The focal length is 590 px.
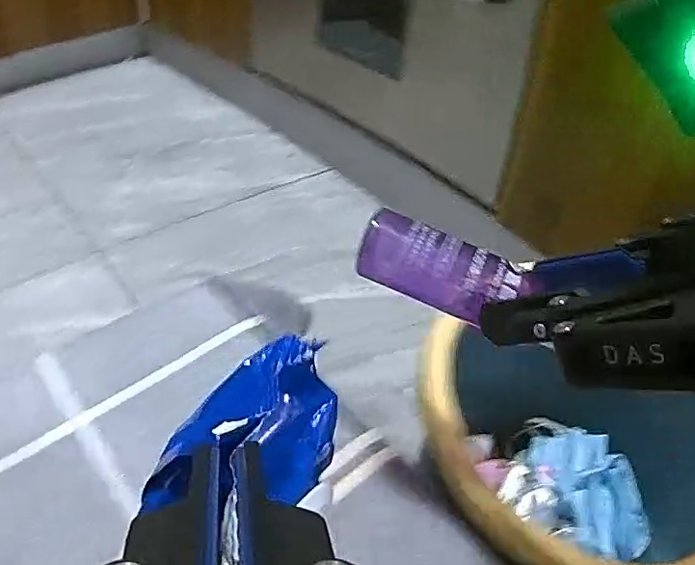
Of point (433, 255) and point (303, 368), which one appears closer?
point (303, 368)

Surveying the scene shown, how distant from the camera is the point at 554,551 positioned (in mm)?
267

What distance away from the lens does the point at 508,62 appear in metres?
0.684

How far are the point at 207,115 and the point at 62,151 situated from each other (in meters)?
0.316

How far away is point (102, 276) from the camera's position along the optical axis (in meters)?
0.767

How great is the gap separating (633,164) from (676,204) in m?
0.066

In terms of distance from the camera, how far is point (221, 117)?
1.183 meters

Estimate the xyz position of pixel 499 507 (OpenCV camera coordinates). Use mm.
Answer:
(82, 112, 284)

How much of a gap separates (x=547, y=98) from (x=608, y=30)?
0.402 ft

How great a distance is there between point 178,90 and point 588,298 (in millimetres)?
1264

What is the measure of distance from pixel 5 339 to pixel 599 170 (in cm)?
75.2

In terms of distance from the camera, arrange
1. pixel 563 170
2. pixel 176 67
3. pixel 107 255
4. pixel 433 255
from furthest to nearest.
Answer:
pixel 176 67, pixel 107 255, pixel 563 170, pixel 433 255

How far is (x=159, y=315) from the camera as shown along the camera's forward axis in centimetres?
39.7

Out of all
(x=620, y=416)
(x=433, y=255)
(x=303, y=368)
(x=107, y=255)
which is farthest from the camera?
(x=107, y=255)

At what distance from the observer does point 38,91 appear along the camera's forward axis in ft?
4.077

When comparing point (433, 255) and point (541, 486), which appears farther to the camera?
point (541, 486)

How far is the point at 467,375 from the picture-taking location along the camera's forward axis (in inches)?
17.65

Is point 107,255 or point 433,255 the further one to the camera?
point 107,255

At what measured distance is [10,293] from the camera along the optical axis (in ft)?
2.348

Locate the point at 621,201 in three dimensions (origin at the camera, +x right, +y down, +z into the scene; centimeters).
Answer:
(32.2, -9.5, 63.5)

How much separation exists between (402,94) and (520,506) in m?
0.610

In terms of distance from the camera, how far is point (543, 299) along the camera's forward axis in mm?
213

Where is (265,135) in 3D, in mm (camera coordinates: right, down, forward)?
(-154, -289, 1134)
